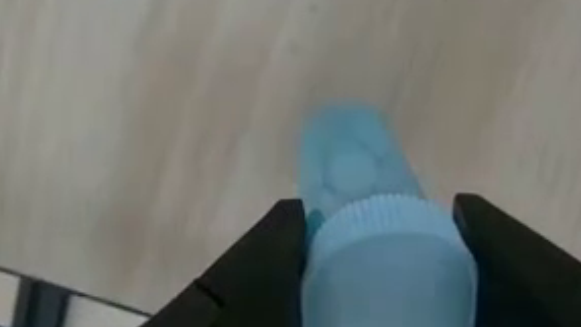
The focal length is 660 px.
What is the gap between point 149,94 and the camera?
0.512 feet

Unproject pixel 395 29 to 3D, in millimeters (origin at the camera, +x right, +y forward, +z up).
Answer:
(23, 145, 30)

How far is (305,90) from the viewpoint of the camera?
0.151 m

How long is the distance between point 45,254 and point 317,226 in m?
0.103

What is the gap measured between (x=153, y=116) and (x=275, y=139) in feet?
0.097

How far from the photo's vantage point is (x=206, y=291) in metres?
0.074

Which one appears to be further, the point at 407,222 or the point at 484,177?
the point at 484,177

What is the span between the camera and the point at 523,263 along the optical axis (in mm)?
80

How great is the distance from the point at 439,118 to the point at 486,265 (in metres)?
0.070

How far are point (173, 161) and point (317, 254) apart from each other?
0.081m

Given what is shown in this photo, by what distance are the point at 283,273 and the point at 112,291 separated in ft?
0.345

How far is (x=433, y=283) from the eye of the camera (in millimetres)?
85

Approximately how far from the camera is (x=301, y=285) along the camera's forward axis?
0.280 feet

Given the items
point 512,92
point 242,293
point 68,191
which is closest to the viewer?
point 242,293

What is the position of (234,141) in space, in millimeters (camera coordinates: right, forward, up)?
(-13, 157, 5)

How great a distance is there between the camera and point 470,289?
0.085 metres

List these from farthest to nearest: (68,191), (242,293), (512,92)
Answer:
1. (68,191)
2. (512,92)
3. (242,293)

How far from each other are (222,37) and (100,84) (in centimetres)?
3.2

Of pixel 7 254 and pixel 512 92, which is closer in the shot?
pixel 512 92

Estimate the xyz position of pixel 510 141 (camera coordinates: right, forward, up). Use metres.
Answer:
(0.050, 0.148, 0.005)

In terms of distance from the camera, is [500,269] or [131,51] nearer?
[500,269]

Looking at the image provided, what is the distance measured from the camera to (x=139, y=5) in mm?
150

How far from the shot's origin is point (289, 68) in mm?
150
